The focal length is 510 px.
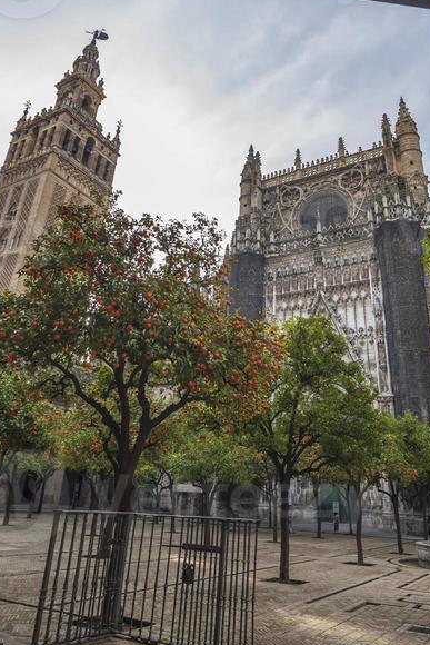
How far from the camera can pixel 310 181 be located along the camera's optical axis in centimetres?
5374

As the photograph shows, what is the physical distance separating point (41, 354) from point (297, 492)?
35.1 metres

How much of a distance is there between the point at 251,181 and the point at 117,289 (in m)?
49.4

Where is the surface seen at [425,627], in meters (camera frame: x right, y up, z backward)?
(3.53, -5.00, -9.32)

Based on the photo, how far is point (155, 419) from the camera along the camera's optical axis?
9.58 m

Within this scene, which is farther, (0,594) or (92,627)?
(0,594)

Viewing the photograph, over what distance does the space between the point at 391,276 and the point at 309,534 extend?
66.4 feet

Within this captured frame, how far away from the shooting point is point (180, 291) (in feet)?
31.7

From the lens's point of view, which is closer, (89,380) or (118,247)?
(118,247)

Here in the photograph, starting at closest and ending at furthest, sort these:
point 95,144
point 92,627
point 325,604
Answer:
point 92,627
point 325,604
point 95,144

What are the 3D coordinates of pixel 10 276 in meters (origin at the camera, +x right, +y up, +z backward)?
(-18.07, 4.36, -46.00)

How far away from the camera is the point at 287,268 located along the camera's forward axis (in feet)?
160

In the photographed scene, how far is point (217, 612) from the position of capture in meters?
6.76

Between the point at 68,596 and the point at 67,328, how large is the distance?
16.9ft

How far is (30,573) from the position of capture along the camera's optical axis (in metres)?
13.1

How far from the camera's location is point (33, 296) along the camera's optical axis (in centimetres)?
914

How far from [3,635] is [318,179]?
52026 millimetres

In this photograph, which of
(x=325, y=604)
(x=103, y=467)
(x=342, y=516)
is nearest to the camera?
(x=325, y=604)

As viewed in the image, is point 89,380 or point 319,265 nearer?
point 89,380

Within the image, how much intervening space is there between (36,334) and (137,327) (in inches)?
66.1

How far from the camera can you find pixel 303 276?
156 ft

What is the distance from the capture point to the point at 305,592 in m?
12.8

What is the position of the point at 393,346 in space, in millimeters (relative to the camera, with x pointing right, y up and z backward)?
(14001, -1628, -40453)
